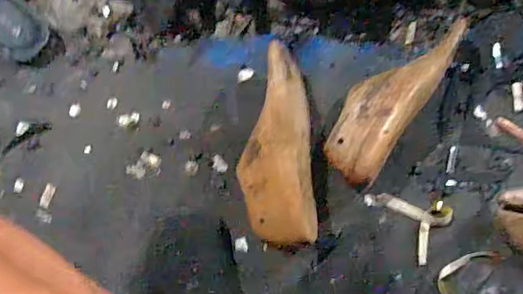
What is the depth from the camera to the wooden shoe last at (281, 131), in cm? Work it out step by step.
Edges: (271, 40), (286, 247)
True span across the line of sight ≈ 24.1 cm
Span in the image = sqrt((286 - 271)^2 + (247 - 40)^2) = 208 px
Focal length ≈ 480 px
Distance = focal length * true span / span in the image = 480 * 24.1 / 208 = 55.6 cm
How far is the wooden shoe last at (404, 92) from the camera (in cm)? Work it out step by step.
Edges: (463, 17), (349, 184)
True span across the line of sight ≈ 24.2 cm
Span in the image = sqrt((463 - 349)^2 + (184 - 17)^2) = 202 px
Distance = focal length * true span / span in the image = 480 * 24.2 / 202 = 57.5 cm
